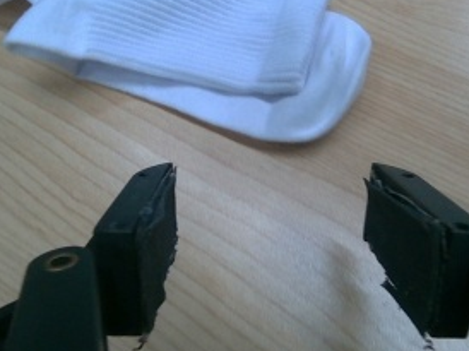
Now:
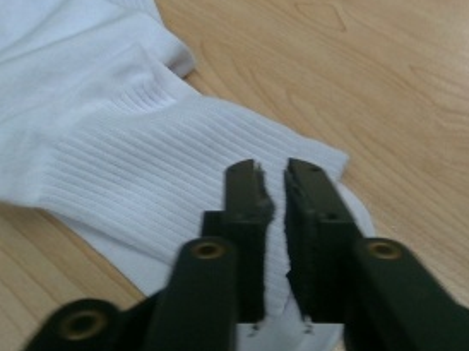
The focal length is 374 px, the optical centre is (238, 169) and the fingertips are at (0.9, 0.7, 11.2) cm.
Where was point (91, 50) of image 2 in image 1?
out of view
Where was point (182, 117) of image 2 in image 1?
out of view
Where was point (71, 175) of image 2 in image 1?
[109, 31]
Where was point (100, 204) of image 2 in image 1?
[136, 51]
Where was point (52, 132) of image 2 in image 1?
out of view
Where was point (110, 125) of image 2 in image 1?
out of view
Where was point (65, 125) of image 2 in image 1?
out of view
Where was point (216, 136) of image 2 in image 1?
out of view
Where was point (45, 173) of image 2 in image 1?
[87, 32]
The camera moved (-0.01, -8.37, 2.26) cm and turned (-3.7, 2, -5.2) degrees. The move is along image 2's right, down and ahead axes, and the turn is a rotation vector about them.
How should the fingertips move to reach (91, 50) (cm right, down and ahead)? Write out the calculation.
In image 1: out of view, so can't triangulate
Depth by eye ≈ 16.2 cm
Right of the camera = (x − centre x) × depth ÷ focal length = (91 − 238) × 16.2 ÷ 374 = -6.4 cm
Down from the camera = (y − centre y) × depth ÷ focal length = (50 − 169) × 16.2 ÷ 374 = -5.2 cm
Offset = (right, down, depth) − fingertips = (-6.4, -5.2, 16.2) − (0.9, 0.7, 11.2) = (-7.3, -5.9, 5.0) cm
Between the fingers? no
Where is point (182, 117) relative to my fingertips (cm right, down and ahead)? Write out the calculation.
In image 1: out of view, so can't triangulate
Depth by eye ≈ 15.8 cm
Right of the camera = (x − centre x) × depth ÷ focal length = (182 − 238) × 15.8 ÷ 374 = -2.4 cm
Down from the camera = (y − centre y) × depth ÷ focal length = (117 − 169) × 15.8 ÷ 374 = -2.2 cm
Offset = (right, down, depth) − fingertips = (-2.4, -2.2, 15.8) − (0.9, 0.7, 11.2) = (-3.3, -2.9, 4.6) cm
Between the fingers? no
